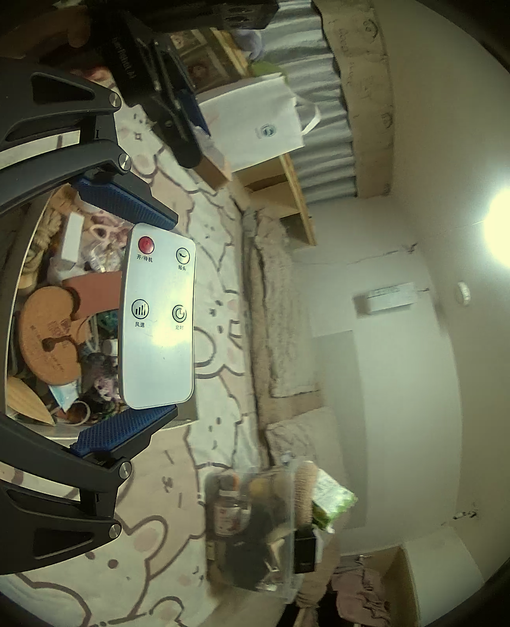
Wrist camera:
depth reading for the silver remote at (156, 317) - 11 cm
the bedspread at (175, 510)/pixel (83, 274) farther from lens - the bedspread at (175, 510)
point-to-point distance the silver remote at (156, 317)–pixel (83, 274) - 17 cm
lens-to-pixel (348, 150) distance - 101 cm
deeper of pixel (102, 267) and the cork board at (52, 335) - pixel (102, 267)
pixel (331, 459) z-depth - 85 cm
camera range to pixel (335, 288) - 130 cm
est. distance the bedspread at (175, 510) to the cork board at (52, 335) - 39 cm
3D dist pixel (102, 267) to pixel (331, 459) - 106 cm
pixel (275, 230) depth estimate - 113 cm
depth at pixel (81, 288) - 21 cm
